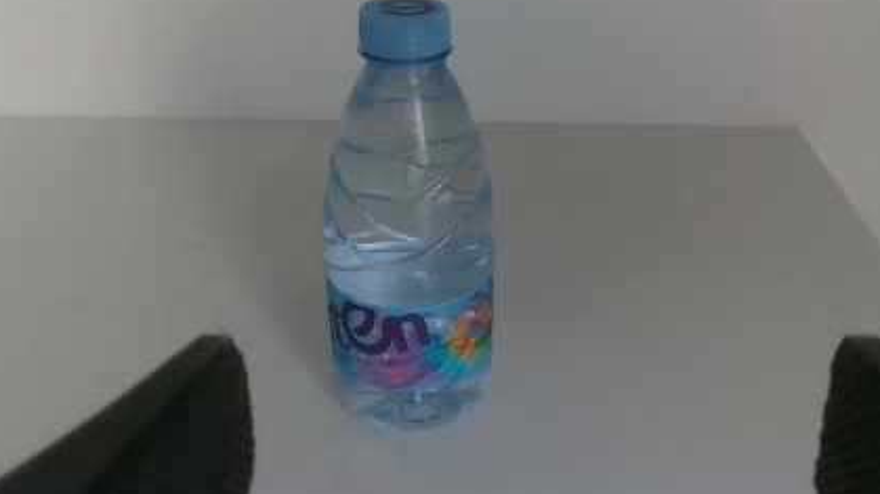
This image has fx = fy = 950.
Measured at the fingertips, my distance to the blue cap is 21.8 cm.
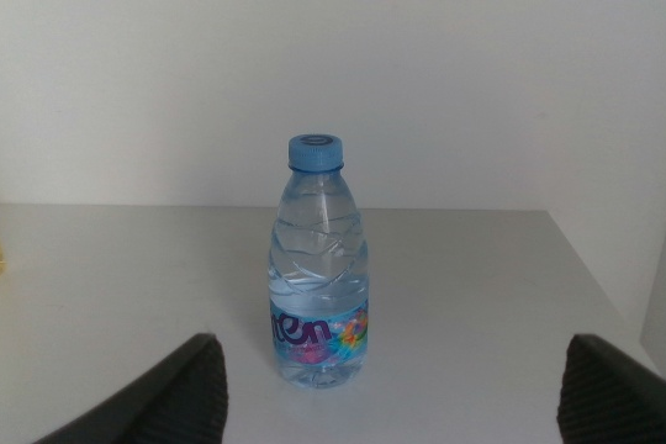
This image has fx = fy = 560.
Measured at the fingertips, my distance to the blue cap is 21.7 cm.
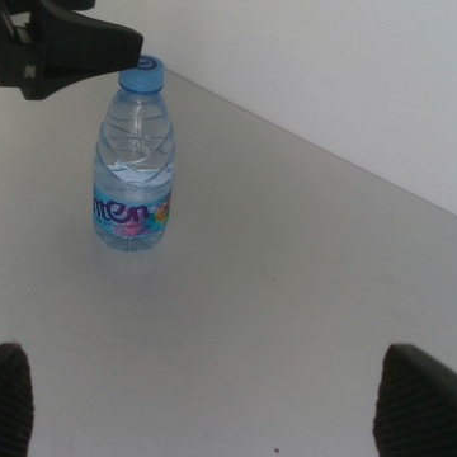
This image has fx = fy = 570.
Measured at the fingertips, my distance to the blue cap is 31.5 cm.
